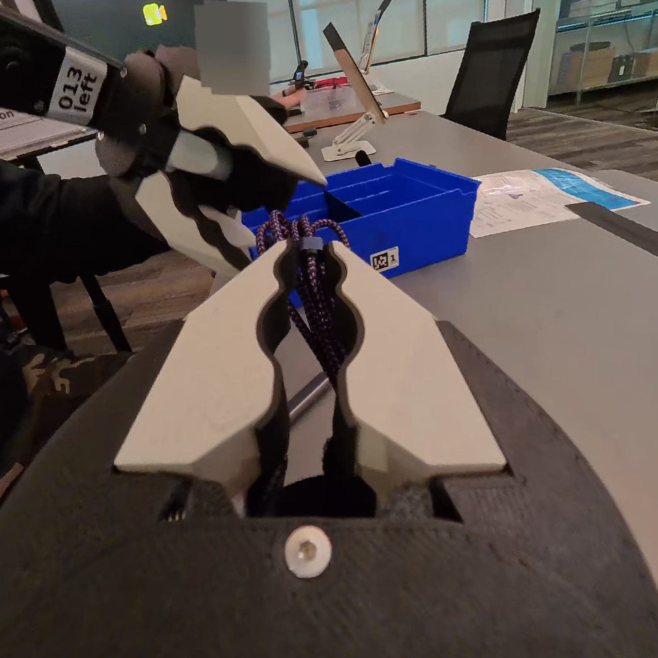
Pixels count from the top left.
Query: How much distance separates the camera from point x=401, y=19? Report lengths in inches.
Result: 166.8 inches
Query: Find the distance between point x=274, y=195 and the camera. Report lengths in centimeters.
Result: 26.9 centimeters
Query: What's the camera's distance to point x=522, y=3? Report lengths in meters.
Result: 3.957 meters
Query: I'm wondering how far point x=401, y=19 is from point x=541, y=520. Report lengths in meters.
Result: 5.640 meters
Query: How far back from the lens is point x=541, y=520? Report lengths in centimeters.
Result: 6.2 centimeters
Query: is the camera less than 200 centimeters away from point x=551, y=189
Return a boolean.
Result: true
